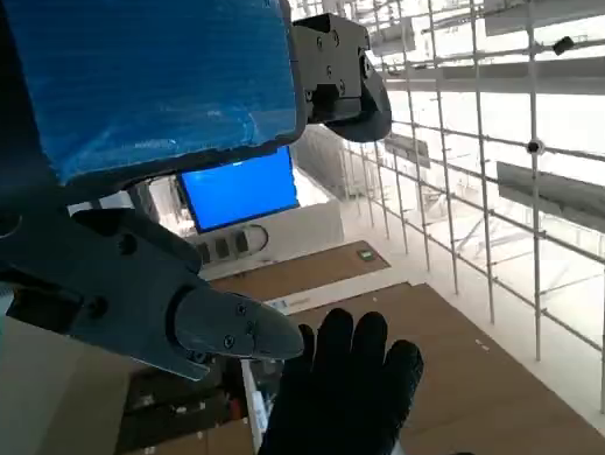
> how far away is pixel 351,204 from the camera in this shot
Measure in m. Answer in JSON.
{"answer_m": 5.25}
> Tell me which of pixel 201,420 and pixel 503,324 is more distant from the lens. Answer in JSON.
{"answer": "pixel 503,324"}
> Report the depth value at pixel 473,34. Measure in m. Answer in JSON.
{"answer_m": 2.98}
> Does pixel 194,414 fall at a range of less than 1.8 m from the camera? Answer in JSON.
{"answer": false}
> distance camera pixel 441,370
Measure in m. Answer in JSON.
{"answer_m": 2.67}
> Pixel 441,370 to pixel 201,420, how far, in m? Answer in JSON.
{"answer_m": 1.43}
